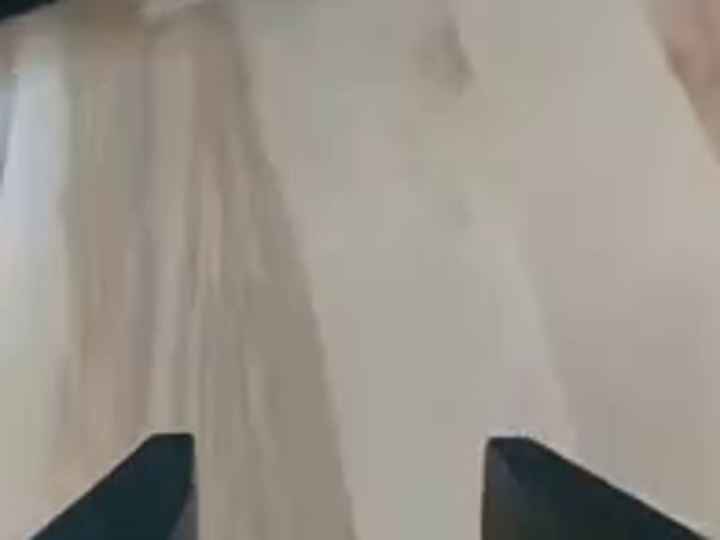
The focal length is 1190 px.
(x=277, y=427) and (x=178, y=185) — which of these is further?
(x=178, y=185)

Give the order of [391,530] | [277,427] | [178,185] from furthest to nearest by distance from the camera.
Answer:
1. [178,185]
2. [277,427]
3. [391,530]

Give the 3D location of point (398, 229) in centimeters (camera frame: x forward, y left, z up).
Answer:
(27.2, -0.8, 0.9)

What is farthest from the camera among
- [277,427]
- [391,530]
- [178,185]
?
[178,185]

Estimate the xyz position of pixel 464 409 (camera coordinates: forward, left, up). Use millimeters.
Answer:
(235, -19, -27)

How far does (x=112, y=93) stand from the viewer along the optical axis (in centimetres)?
34.1

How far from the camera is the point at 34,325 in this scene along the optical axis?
28.5cm

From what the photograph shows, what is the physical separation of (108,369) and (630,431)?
0.116 m

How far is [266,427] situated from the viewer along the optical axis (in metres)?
0.245

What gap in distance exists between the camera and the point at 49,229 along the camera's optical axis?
30.9cm

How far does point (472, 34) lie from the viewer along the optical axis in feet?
1.015

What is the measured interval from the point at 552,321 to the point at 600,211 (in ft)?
0.099

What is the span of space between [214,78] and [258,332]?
97 millimetres

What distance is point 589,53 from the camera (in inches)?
11.49

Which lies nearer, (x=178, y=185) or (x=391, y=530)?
(x=391, y=530)

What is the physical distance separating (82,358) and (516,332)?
0.328ft

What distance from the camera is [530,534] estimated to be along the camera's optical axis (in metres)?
0.093

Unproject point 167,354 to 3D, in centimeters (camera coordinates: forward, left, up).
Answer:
(26.6, 4.4, -1.9)

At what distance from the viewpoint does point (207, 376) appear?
0.848ft

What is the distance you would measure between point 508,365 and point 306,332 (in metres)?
0.046

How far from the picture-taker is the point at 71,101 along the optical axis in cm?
34.6

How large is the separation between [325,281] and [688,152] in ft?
0.268
